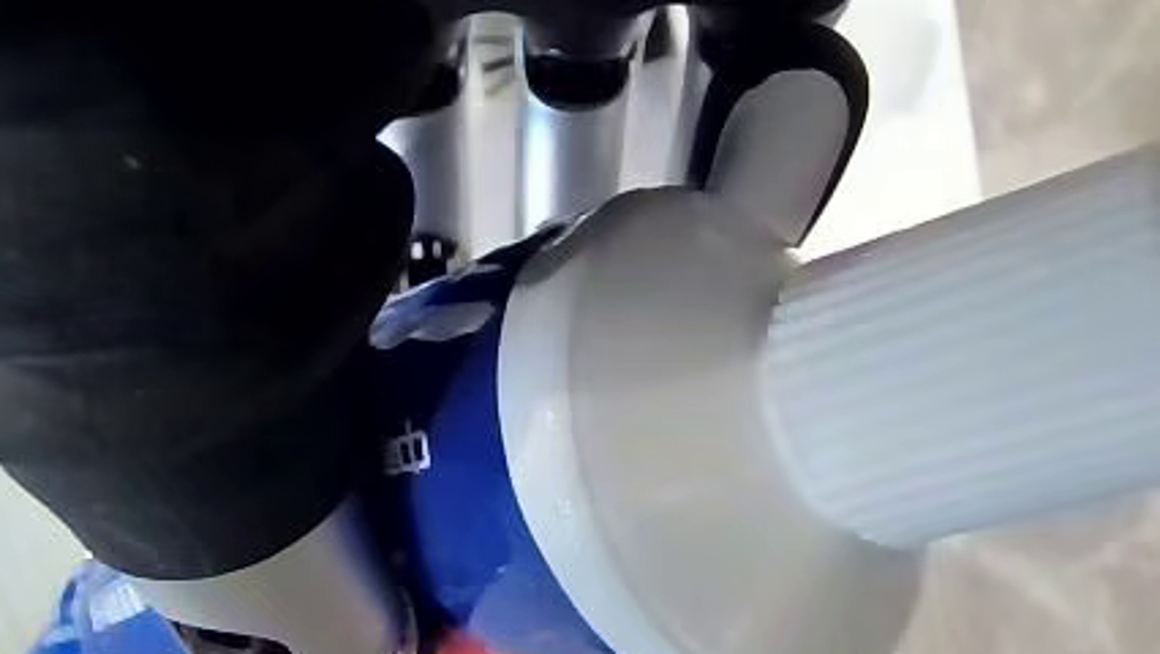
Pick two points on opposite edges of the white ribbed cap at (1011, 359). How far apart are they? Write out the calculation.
Real span ≈ 2.5 cm
Endpoints: (974, 208), (1049, 510)
Span in pixels = sqrt((1049 - 974)^2 + (510 - 208)^2) = 311 px
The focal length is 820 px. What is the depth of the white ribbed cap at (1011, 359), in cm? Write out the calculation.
Depth = focal length * real span / span in pixels = 820 * 2.5 / 311 = 6.6 cm
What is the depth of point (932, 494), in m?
0.068
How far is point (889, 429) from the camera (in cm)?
6.8
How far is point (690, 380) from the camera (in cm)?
7.2
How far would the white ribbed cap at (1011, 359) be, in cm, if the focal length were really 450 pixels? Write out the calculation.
Depth = focal length * real span / span in pixels = 450 * 2.5 / 311 = 3.6 cm
